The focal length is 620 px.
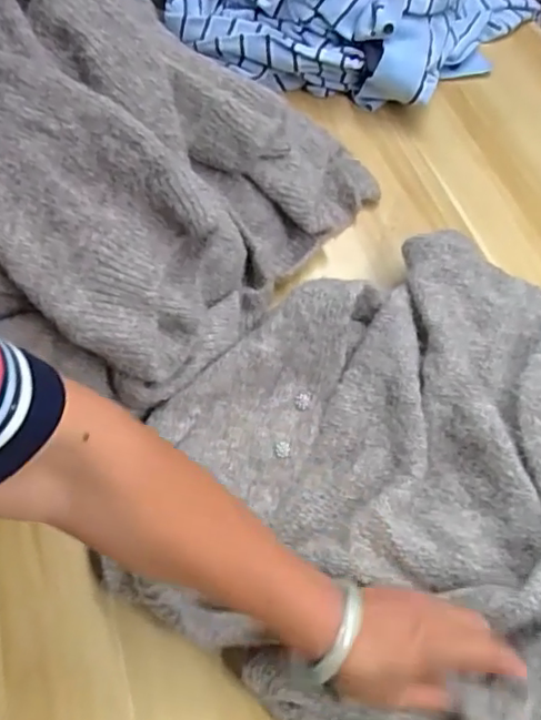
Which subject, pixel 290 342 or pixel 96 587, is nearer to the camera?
pixel 96 587

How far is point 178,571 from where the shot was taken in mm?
389

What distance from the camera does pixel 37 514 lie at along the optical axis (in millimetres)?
363

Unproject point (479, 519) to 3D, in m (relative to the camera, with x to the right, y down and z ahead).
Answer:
(0.178, 0.135, 0.535)

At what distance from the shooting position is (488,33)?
0.954m

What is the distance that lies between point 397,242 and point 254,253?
21.5 cm

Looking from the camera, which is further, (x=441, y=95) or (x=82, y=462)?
(x=441, y=95)

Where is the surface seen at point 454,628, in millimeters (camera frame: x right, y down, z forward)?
(126, 182, 433)

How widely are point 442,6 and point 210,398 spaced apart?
62.7cm

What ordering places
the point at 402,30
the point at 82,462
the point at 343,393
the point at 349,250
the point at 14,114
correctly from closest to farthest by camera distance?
the point at 82,462 → the point at 14,114 → the point at 343,393 → the point at 349,250 → the point at 402,30

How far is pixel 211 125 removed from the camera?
605 mm

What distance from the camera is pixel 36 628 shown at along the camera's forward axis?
0.542 m

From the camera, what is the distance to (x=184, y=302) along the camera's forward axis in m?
0.571

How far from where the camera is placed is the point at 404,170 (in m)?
0.807

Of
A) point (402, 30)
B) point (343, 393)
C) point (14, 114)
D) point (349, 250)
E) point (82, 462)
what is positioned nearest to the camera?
point (82, 462)

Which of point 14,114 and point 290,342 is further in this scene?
point 290,342

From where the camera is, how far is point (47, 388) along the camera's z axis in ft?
1.089

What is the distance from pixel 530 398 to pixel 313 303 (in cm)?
22.0

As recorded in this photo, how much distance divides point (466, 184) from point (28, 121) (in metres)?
0.550

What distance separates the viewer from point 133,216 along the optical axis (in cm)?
55.8

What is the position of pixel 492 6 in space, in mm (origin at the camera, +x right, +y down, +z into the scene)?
(363, -579, 971)

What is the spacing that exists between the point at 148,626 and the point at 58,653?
74 millimetres

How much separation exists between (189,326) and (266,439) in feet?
0.420
